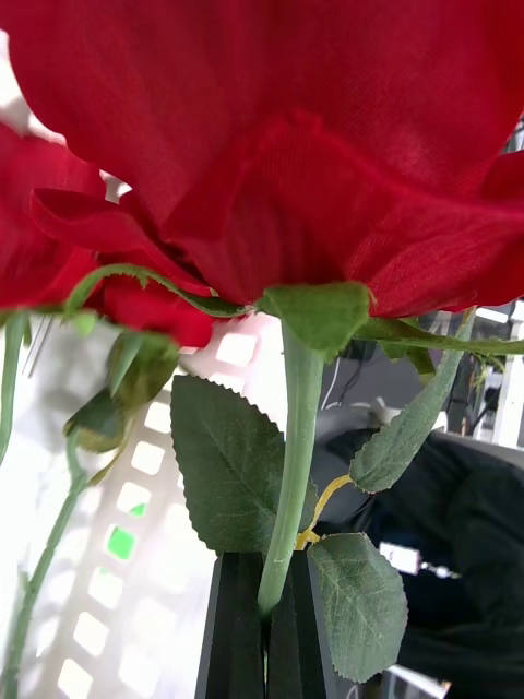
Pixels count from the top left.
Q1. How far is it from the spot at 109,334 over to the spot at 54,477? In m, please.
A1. approximately 0.085 m

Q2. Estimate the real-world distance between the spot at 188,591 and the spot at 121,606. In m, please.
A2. approximately 0.047 m

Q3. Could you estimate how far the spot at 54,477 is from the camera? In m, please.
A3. approximately 0.236 m

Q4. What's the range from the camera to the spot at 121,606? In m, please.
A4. approximately 0.236 m

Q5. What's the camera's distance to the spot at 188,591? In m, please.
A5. approximately 0.220 m

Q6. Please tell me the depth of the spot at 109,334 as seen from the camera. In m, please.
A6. approximately 0.252 m

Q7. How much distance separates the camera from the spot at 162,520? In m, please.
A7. approximately 0.240 m

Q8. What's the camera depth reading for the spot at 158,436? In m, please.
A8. approximately 0.259 m

